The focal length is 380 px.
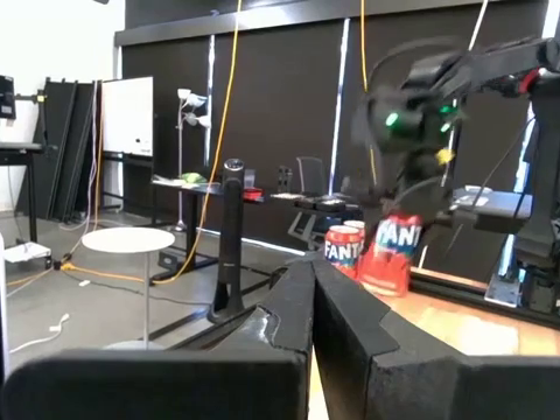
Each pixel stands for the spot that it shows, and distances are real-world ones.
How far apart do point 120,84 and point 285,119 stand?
203.9 centimetres

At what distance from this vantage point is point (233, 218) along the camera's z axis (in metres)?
2.21

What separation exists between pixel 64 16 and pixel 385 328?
514.7 cm

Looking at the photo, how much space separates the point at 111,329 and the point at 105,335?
0.267ft

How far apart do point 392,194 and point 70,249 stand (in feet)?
11.71

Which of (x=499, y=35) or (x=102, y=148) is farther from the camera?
(x=102, y=148)

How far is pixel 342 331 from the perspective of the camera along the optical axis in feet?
0.23

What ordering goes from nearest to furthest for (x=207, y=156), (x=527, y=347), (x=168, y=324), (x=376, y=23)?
(x=527, y=347) < (x=168, y=324) < (x=376, y=23) < (x=207, y=156)

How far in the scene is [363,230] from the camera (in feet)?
2.41

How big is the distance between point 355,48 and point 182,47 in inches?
74.71

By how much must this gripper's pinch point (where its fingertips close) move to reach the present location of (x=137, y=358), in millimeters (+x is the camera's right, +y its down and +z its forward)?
(-20, -7, -76)

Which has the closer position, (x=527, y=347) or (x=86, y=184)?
(x=527, y=347)

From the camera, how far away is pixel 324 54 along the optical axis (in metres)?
3.11

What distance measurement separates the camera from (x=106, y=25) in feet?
14.23

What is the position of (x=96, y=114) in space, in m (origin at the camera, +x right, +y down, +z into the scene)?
(-2.092, -1.080, 4.219)

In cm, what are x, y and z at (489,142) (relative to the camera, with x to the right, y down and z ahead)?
(139.6, -44.7, 254.9)

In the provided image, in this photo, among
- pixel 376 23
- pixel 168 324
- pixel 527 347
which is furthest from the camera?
pixel 376 23

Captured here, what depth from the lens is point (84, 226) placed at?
4.14 meters

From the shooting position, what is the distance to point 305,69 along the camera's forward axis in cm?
321.7

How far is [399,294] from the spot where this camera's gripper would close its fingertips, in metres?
0.65

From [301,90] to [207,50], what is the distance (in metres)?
1.18

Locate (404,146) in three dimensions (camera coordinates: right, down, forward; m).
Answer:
(0.160, -0.082, 0.493)

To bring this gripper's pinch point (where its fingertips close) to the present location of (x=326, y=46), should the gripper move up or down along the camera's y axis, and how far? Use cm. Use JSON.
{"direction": "up", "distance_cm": 136.0}

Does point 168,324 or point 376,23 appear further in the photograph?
point 376,23

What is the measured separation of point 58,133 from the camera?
417.6cm

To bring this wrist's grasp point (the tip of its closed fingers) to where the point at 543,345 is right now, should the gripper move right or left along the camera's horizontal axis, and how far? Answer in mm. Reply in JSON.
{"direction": "right", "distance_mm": 390}

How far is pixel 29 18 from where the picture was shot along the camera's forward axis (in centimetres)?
387.5
